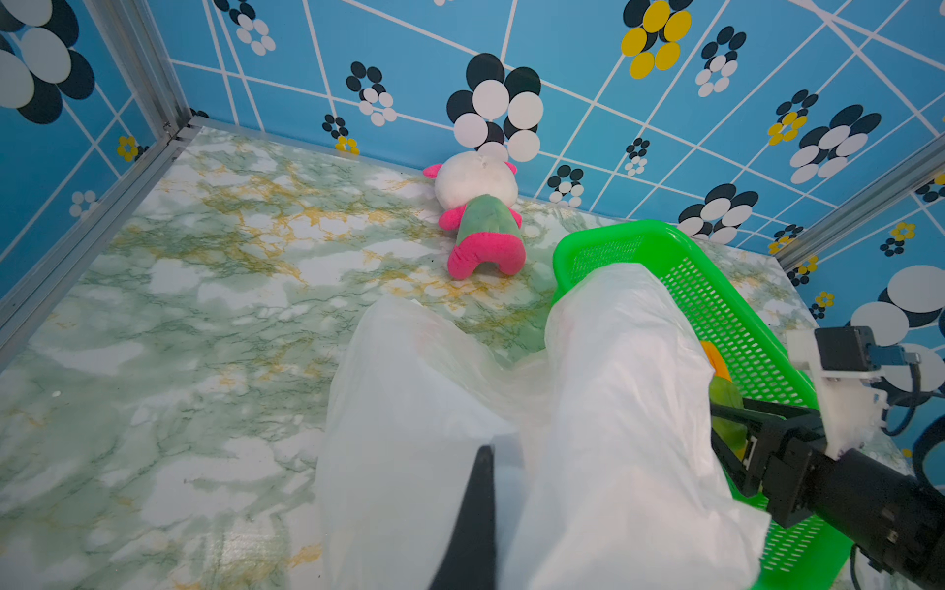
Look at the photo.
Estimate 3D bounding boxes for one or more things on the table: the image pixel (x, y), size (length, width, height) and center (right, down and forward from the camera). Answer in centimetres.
pink plush toy: [477, 191]; [16.1, 11.3, 8.4]; [0.8, -9.9, 46.1] cm

